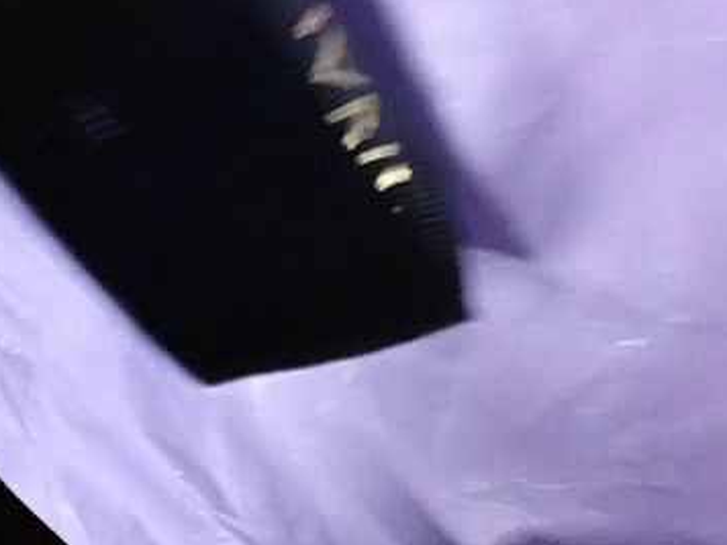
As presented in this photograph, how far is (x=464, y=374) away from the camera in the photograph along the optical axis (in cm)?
9.1

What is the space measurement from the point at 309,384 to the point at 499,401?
0.102ft

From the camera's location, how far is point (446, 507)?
95 millimetres

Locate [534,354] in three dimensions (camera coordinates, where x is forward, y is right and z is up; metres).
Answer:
(0.084, 0.021, -0.010)

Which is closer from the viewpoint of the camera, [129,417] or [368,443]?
[368,443]

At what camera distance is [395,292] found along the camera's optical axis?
9.3 centimetres

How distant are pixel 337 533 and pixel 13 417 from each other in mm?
90

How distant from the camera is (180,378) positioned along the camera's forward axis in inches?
4.80

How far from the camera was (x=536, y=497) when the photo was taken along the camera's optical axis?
0.087 meters

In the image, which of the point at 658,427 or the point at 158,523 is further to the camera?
the point at 158,523

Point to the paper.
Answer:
(676, 172)

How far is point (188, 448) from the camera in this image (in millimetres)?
123

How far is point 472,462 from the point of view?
91 millimetres

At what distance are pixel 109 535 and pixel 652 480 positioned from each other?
0.112 m

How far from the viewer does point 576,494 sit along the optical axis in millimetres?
84

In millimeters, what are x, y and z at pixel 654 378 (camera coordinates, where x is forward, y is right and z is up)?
(76, 34, -12)

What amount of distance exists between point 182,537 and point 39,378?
5.0 centimetres
